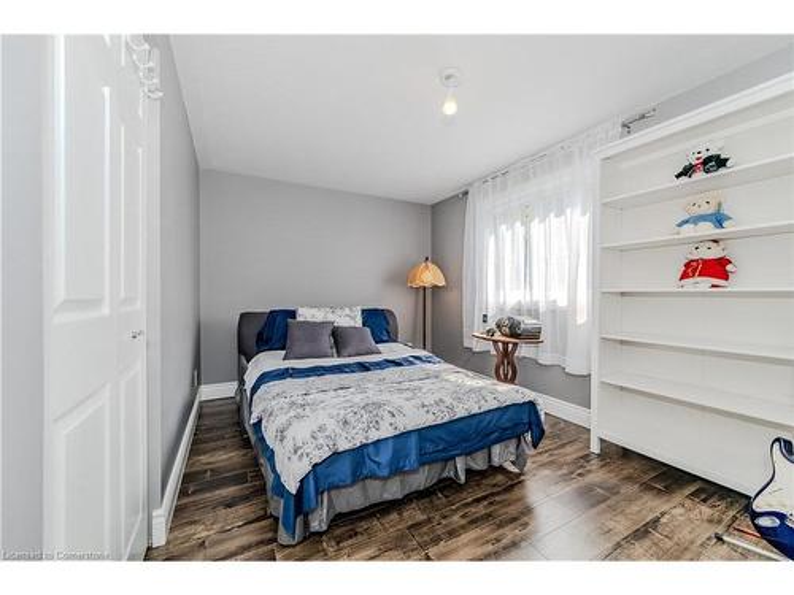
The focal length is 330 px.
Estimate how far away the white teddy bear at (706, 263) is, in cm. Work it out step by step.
Edges: (679, 270), (736, 270)
Real span ≈ 33.7 cm
Span in the image = 736 − 679 = 57 px
Distance from the camera = focal length × real span / span in the image = 330 × 33.7 / 57 = 195.1 cm
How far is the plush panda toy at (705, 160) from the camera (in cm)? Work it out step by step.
Edges: (674, 173), (730, 161)
Real span ≈ 34.5 cm
Span in the image = √((730 − 674)² + (173 − 161)²) = 57 px
Distance from the camera = focal length × real span / span in the image = 330 × 34.5 / 57 = 199.7 cm
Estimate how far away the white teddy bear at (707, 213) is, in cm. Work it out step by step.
Edges: (675, 225), (732, 220)
Real span ≈ 34.6 cm
Span in the image = √((732 − 675)² + (225 − 220)²) = 57 px
Distance from the camera = focal length × real span / span in the image = 330 × 34.6 / 57 = 200.3 cm
